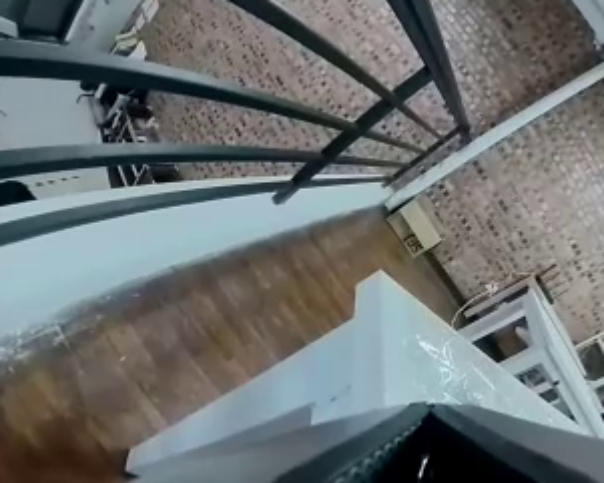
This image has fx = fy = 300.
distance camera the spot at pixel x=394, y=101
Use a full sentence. From where the picture was taken, the spot at pixel x=394, y=101 is about 100.4 centimetres away.
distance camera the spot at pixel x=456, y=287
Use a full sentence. From where the picture was taken, the spot at pixel x=456, y=287 is about 251.9 centimetres away.
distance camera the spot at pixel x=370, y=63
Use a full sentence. From where the picture was taken, the spot at pixel x=370, y=63 is about 250.7 centimetres away.
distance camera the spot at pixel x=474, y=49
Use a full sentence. From where the picture was taken, the spot at pixel x=474, y=49 is about 200.9 centimetres away.
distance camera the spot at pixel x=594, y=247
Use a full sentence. From where the picture was taken, the spot at pixel x=594, y=247 is about 174.1 centimetres away.
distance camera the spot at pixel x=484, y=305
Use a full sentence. From where the picture was taken, the spot at pixel x=484, y=305 is about 230.9 centimetres away.
